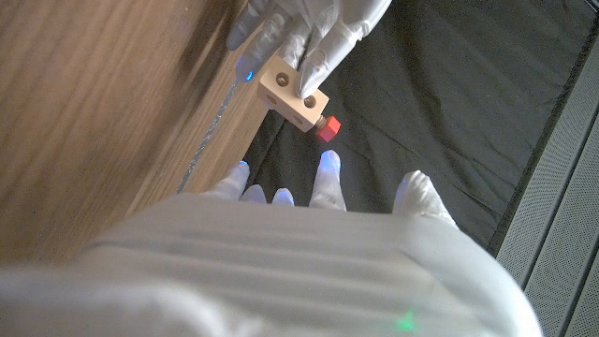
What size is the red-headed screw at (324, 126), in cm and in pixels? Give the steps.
Actual size ≈ 2.0 cm
Edge pixels: (319, 120), (334, 136)
Size in pixels = √((334 - 319)² + (136 - 120)²) = 22 px
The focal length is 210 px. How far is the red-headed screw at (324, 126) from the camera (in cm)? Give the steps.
Depth = focal length × actual size / size in pixels = 210 × 2.0 / 22 = 19.1 cm
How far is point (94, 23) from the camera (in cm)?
12.5
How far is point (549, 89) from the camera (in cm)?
68.7
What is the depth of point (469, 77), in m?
0.662
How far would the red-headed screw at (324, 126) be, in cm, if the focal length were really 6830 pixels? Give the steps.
Depth = focal length × actual size / size in pixels = 6830 × 2.0 / 22 = 620.9 cm
